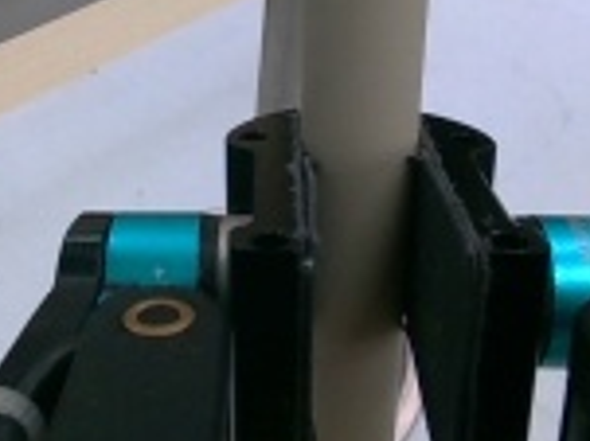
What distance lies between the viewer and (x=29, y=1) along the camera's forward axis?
151.9 cm

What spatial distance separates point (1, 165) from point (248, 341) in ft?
1.241

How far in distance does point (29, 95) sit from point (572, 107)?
312 mm

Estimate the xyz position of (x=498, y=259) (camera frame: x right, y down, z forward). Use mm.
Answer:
(18, 3, 78)

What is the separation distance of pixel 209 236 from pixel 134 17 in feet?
1.501

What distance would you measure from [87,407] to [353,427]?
0.172 feet

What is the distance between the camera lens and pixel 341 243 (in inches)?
3.90

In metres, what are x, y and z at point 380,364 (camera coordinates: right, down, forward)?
(0.010, 0.017, 0.105)

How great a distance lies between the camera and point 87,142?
44.3 cm

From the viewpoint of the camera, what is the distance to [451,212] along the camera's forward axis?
0.086 meters

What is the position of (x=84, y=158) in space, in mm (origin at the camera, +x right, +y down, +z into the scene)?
(-110, -33, 436)

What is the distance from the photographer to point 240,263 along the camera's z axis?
7.9 cm

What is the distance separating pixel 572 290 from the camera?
80 mm

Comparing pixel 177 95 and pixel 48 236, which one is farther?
pixel 177 95

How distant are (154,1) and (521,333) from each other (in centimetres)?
48.6

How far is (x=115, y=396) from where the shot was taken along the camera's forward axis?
6.2 cm

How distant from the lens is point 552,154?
0.470m

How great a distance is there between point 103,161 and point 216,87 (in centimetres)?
8.3

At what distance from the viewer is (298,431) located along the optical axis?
3.25 inches
